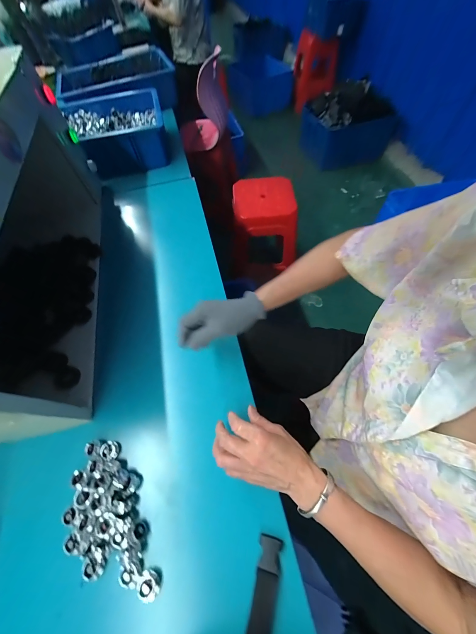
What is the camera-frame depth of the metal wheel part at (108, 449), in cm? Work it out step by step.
Opposite edges: (99, 450), (121, 450)
True size across the view ≈ 3.5 cm
Size in pixels = 121 − 99 = 22 px
Focal length ≈ 230 px
Depth = focal length × true size ÷ size in pixels = 230 × 3.5 ÷ 22 = 36.6 cm
